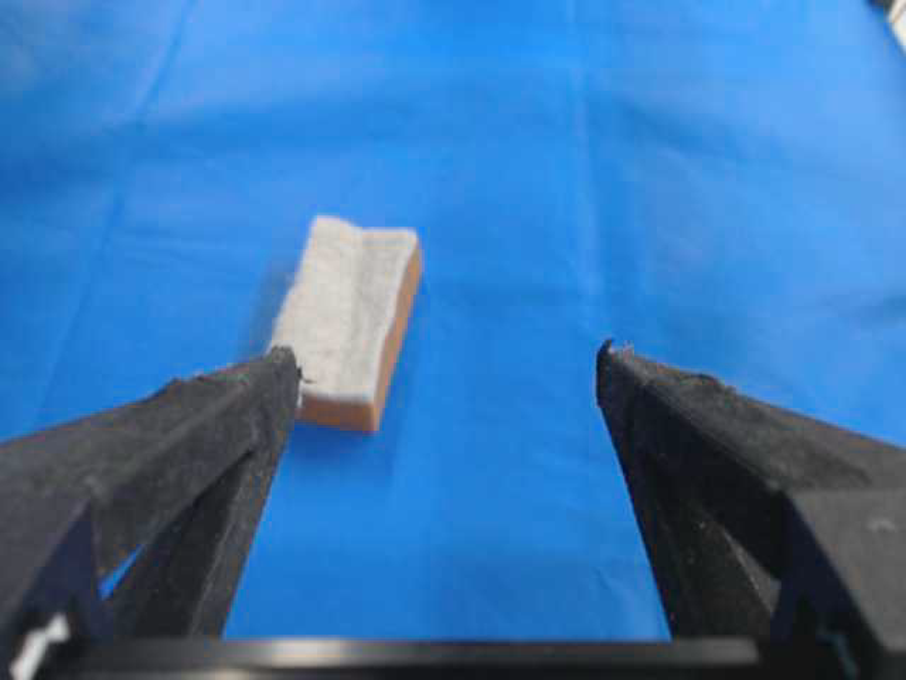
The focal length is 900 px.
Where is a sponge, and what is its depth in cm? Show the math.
Position in the image: (347, 305)
Opposite edges: (283, 305), (402, 337)
Size in the image = √((402 - 283)² + (337 - 305)²) = 123 px
Real size ≈ 6.0 cm
Distance = focal length · real size / size in the image = 900 · 6.0 / 123 = 43.9 cm
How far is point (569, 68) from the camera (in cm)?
59.9
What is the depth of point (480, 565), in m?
0.39
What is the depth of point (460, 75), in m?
0.59
